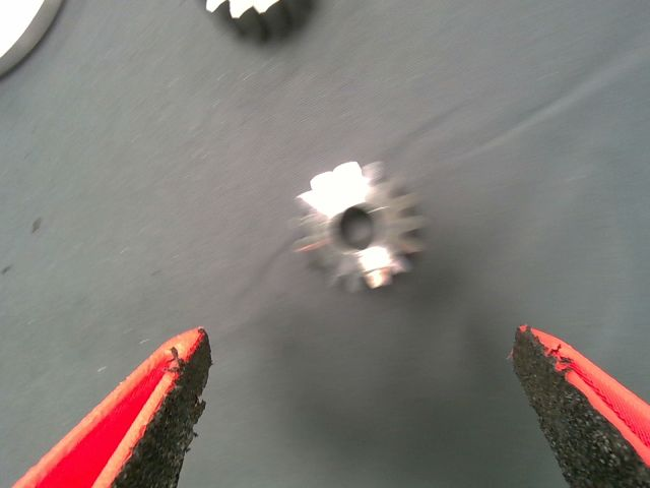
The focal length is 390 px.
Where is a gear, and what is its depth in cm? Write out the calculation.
Position in the image: (360, 224)
Endpoints: (311, 184), (409, 267)
Apparent span = √((409 - 311)² + (267 - 184)²) = 128 px
True span ≈ 5.0 cm
Depth = focal length · true span / apparent span = 390 · 5.0 / 128 = 15.2 cm
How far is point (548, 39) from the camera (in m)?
0.140
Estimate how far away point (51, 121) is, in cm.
15.1
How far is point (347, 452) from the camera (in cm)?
16.6
